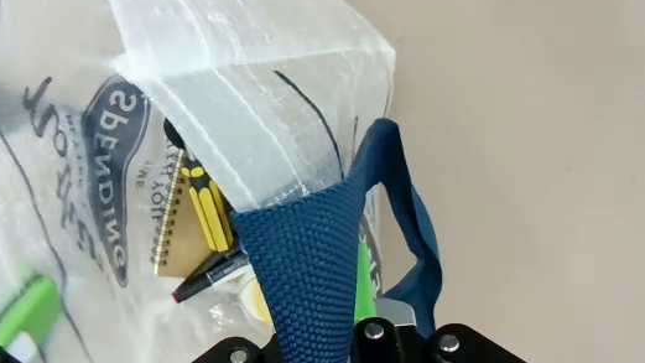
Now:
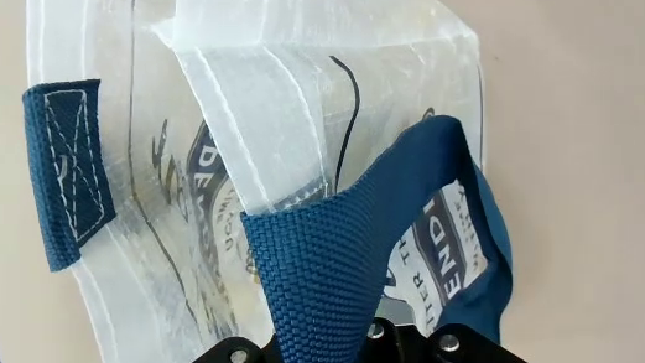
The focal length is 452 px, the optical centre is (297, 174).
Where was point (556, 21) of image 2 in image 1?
[466, 15]
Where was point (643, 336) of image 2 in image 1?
[512, 336]
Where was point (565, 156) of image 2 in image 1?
[452, 142]
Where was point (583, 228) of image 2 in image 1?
[461, 215]
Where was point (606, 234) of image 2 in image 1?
[483, 226]
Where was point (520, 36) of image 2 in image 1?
[429, 22]
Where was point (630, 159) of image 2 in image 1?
[518, 157]
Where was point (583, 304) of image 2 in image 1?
[453, 291]
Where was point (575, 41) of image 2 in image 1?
[481, 37]
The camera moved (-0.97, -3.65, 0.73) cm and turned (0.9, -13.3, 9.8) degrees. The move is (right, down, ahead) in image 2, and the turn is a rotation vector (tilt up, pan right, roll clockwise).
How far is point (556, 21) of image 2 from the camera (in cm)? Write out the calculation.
In image 1: (466, 15)
Lens distortion: too large to triangulate
Depth: about 29.9 cm
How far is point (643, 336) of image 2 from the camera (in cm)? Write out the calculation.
In image 1: (512, 336)
Lens distortion: too large to triangulate
Depth: about 33.2 cm
